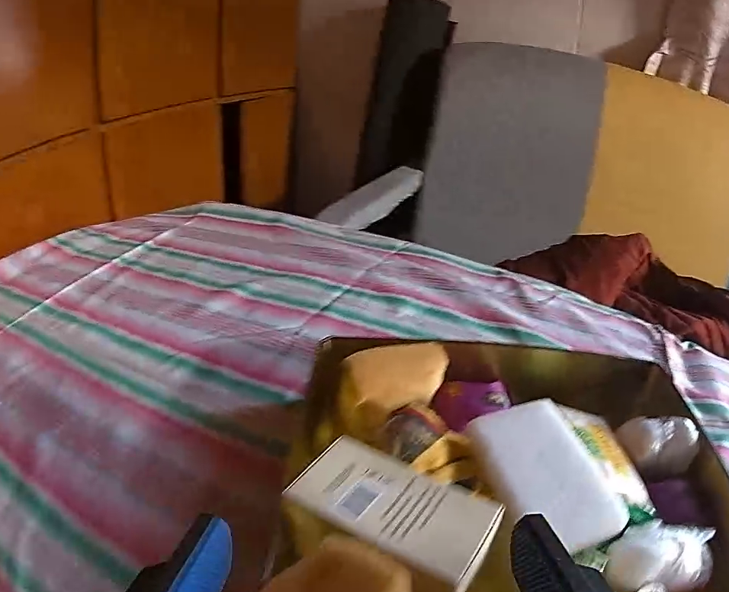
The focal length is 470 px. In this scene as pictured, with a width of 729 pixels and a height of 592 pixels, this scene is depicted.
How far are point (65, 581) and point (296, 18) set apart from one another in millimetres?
1485

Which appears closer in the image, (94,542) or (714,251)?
(94,542)

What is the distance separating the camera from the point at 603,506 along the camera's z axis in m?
0.202

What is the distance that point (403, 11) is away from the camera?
3.507ft

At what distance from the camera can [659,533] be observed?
0.199 m

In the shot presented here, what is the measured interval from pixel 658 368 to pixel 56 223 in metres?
0.927

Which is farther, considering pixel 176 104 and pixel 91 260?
pixel 176 104

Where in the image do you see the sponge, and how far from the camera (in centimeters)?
(547, 469), 22.5 centimeters

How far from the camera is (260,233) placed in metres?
0.649

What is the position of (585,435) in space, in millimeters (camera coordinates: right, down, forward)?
(147, 87, 276)

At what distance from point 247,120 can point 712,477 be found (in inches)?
48.56

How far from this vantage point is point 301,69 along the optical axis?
1380mm

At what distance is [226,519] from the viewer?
0.822 ft

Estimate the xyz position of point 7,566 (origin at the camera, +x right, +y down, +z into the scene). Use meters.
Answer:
(-0.233, 0.156, 0.197)

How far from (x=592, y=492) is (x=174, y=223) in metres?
0.686

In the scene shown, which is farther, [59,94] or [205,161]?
[205,161]

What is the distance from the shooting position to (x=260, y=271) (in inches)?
21.55

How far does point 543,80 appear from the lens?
36.97 inches
